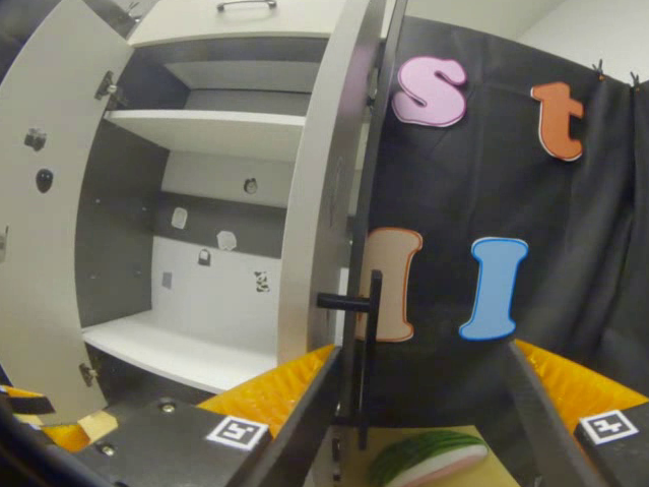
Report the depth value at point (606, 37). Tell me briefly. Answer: It's about 68.5cm away.
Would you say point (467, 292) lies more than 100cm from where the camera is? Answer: No.
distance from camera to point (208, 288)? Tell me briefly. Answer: I'd say 75.6cm.
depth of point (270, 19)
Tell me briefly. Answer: 40.2cm, roughly.
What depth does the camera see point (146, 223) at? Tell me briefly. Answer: Estimated at 70.1cm.
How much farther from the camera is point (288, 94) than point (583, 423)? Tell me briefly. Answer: It's 60.9cm farther away.
